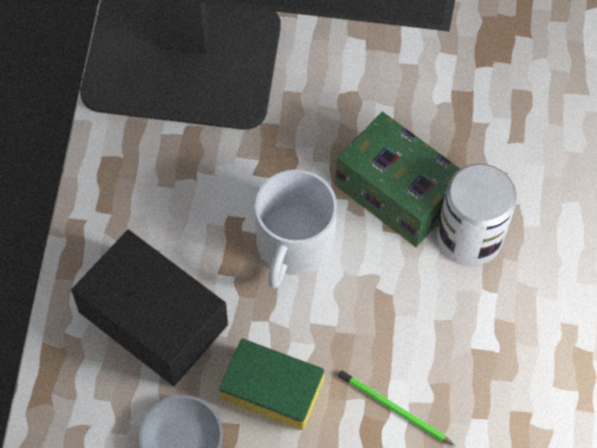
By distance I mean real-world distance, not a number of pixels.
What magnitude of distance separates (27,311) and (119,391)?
0.76 m

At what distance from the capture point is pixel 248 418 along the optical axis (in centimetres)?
148.0

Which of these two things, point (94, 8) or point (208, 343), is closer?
point (208, 343)

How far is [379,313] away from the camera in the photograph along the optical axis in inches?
60.36

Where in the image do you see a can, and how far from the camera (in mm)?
(476, 214), 1464 mm

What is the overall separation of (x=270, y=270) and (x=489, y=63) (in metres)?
0.40

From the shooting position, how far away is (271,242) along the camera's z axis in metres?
1.49

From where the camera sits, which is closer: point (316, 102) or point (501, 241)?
point (501, 241)

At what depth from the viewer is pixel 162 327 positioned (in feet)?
4.77

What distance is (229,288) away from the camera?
1.54m

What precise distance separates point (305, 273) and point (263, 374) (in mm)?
141

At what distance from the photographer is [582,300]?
60.71 inches

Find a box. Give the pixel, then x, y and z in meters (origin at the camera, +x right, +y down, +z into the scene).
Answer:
(150, 307), at (-0.154, 0.087, 1.462)

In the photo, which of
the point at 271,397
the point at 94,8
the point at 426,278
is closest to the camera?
the point at 271,397

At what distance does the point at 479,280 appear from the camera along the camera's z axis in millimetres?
1551

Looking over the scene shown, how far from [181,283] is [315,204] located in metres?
0.19

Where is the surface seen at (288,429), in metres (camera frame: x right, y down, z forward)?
(-0.010, 0.216, 1.475)

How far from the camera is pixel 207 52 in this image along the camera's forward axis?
65.54 inches

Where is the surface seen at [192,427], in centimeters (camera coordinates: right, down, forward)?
(-11.1, 21.2, 147.1)
